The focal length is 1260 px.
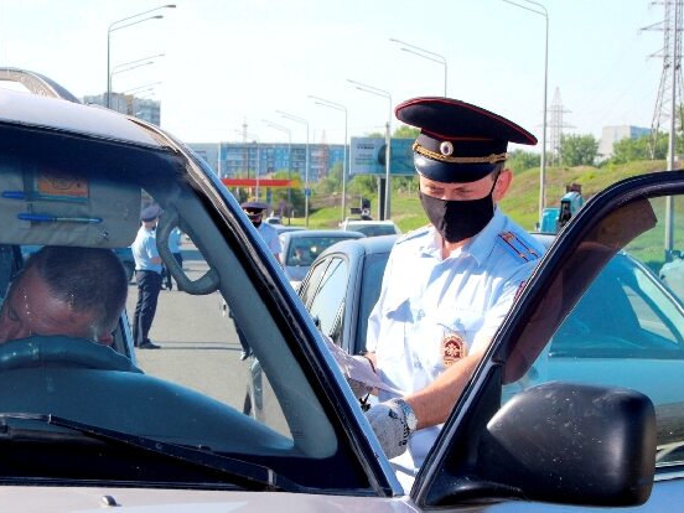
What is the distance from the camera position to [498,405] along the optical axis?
214 centimetres

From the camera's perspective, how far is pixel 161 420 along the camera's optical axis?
2142 mm

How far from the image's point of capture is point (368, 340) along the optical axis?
3805 millimetres

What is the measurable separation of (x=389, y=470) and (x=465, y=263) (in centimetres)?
145

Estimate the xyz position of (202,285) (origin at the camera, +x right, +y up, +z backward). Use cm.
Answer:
(-26, -5, -236)

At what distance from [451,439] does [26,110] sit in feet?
3.34

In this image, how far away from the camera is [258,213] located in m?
11.0

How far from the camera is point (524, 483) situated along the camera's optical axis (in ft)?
6.39

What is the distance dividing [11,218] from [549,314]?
0.99 m

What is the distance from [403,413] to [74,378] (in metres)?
0.71

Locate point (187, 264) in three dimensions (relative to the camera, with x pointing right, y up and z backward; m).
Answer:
(-0.29, -0.02, -2.38)

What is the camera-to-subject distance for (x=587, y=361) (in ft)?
8.02

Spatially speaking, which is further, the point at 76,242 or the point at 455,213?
the point at 455,213

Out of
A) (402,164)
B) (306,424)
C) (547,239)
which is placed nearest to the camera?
(306,424)

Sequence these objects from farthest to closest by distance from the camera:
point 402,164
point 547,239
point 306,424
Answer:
1. point 402,164
2. point 547,239
3. point 306,424

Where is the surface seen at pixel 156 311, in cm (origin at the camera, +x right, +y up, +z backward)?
(-35, -11, -240)

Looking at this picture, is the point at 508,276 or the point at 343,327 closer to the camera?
the point at 508,276

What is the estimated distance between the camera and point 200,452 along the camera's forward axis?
202cm

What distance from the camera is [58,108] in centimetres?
250

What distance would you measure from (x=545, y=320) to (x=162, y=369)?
698 mm

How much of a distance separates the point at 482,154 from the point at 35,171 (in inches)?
63.0

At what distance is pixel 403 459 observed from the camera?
3.22m

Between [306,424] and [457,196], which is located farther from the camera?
[457,196]
